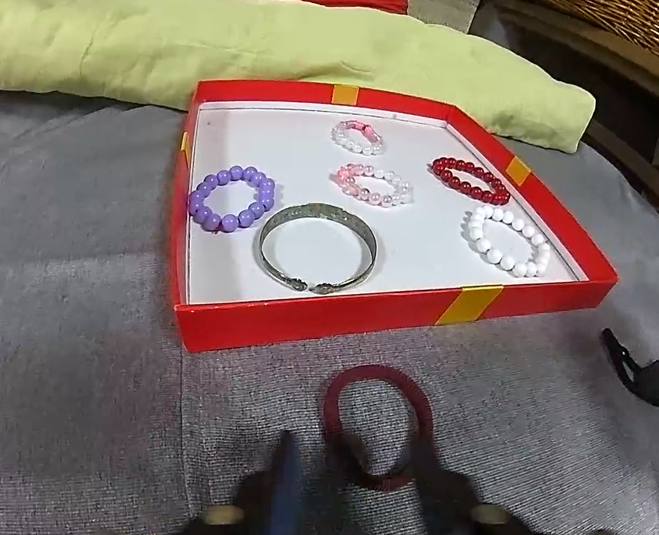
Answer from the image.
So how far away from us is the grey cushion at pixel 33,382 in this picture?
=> 5 inches
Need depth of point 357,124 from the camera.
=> 13 inches
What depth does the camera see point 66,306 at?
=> 6 inches
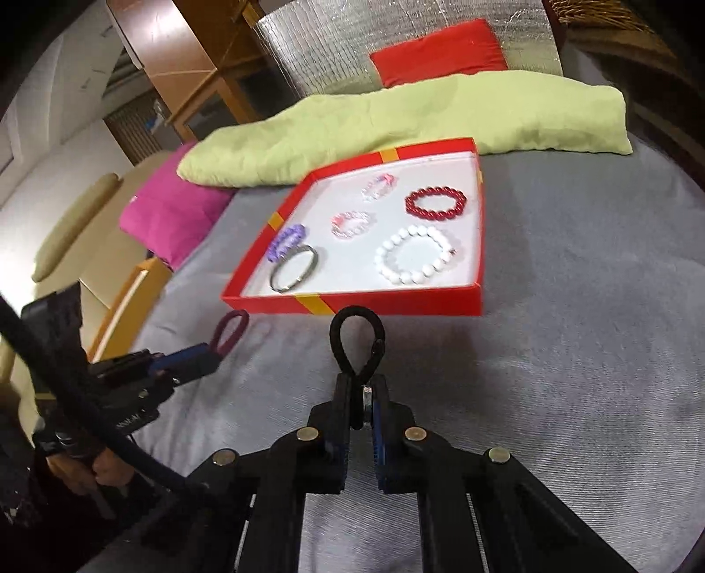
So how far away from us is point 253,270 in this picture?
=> 13 inches
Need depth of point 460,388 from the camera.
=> 6 inches
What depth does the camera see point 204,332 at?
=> 12 inches
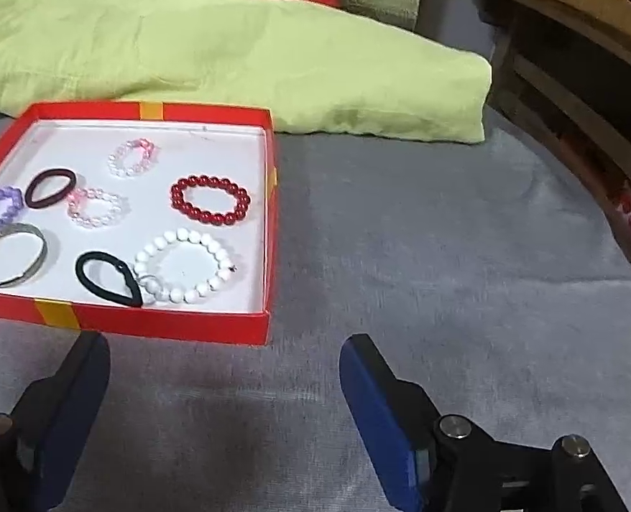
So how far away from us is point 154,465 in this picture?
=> 8 inches
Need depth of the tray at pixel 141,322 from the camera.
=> 9 inches
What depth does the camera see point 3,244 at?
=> 11 inches
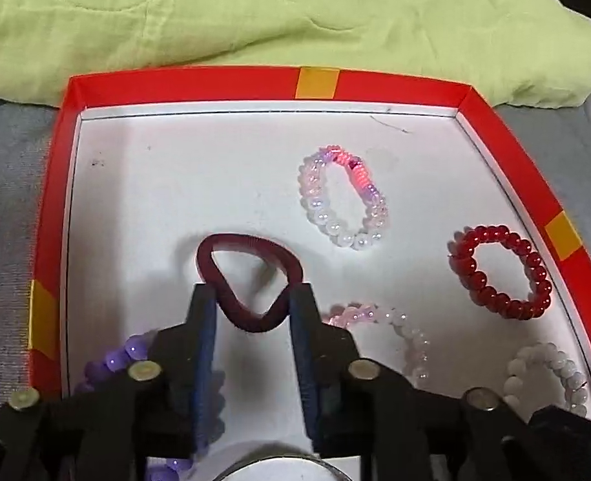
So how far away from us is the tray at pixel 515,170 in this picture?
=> 9 inches
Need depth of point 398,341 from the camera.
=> 6 inches
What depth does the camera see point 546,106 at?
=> 13 inches
